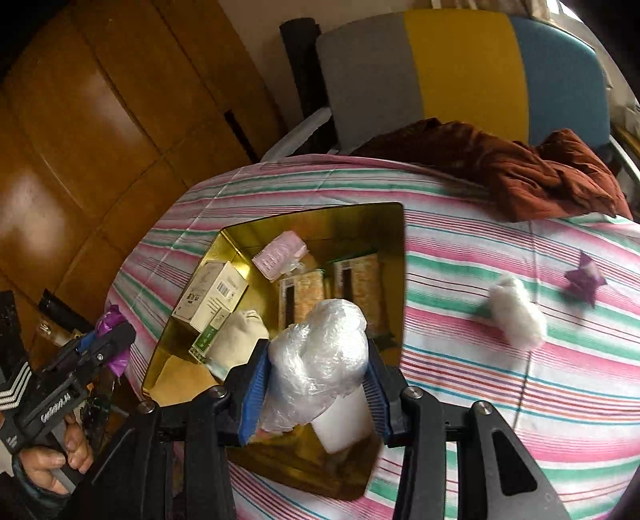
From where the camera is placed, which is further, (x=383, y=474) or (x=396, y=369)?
(x=383, y=474)

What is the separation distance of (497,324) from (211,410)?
9.34 inches

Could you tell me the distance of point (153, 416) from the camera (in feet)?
0.19

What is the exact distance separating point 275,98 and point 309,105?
417 millimetres

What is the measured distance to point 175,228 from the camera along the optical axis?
60.9cm

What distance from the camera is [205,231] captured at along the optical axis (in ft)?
1.65

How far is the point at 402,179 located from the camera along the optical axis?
35.4 centimetres

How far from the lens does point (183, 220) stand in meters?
0.61

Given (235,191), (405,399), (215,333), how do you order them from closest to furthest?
(405,399)
(215,333)
(235,191)

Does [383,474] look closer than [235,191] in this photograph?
Yes

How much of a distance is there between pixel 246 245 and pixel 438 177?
1.064 ft

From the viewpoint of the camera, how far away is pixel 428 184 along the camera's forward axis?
32.6cm

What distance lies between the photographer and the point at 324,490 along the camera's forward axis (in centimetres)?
15.3

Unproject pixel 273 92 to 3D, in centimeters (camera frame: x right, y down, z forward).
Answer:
(-23.7, -109.1, 111.7)

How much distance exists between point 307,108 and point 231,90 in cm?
42.7

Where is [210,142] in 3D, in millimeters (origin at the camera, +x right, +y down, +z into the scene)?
(-481, -636, 938)

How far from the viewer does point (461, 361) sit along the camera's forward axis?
180 millimetres

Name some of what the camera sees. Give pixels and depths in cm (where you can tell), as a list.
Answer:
- pink packet (280, 252): 30.6 cm
- small purple packet (584, 278)
- cream pouch (240, 340): 22.6 cm
- white carton (216, 296): 29.0 cm
- gold box (360, 228): 29.0 cm
